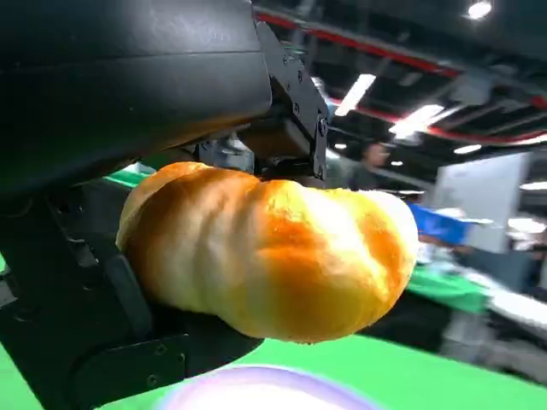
Could you estimate how far the lilac plate near 257,389 is from the camera? In m, please. Leave out the unit. 0.29
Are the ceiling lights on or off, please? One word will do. On
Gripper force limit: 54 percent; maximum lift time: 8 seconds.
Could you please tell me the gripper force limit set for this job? 54 percent
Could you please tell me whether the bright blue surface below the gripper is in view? That surface is green, not blue.
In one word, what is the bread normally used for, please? Eating
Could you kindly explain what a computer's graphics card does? It processes and renders images for display on a screen.
Quick sanity check: point 216,379 more than 0.17m out from the camera? True or false? True
